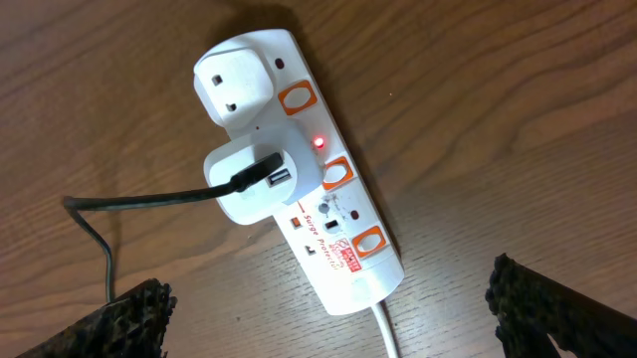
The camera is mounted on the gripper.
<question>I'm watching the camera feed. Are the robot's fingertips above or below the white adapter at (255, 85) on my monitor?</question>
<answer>below</answer>
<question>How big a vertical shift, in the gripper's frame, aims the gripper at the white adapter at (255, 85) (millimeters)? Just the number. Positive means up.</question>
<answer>41</answer>
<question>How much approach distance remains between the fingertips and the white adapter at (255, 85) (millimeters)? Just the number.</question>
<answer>131</answer>
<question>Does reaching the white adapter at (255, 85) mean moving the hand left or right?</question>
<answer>left</answer>
